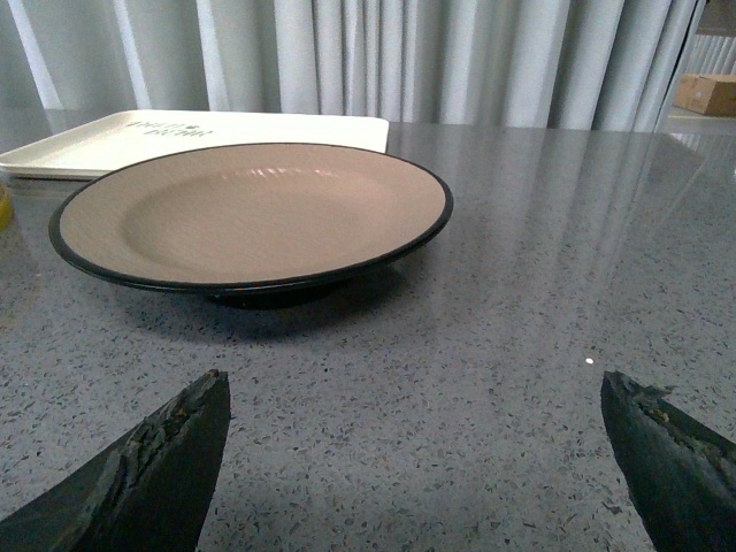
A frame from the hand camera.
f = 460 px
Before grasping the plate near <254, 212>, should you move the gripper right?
No
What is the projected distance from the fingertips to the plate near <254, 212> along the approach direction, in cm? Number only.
23
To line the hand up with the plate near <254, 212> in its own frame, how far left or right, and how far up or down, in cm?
left: 9, down: 5
